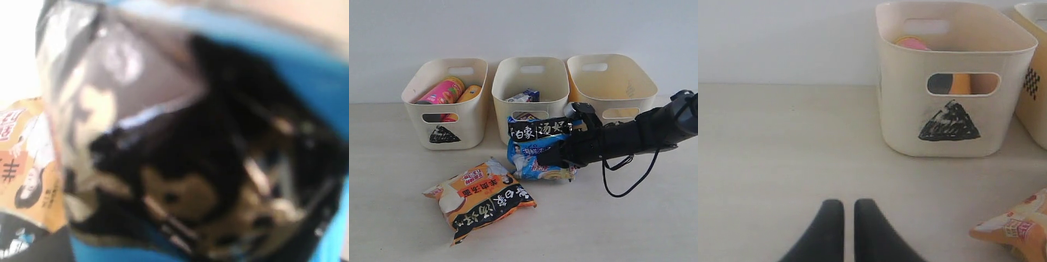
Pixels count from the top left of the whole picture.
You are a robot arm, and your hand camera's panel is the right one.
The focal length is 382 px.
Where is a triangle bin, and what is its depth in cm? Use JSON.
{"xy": [903, 108], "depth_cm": 45.3}
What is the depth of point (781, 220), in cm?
39.0
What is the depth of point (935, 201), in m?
0.419
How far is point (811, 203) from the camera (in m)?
0.412
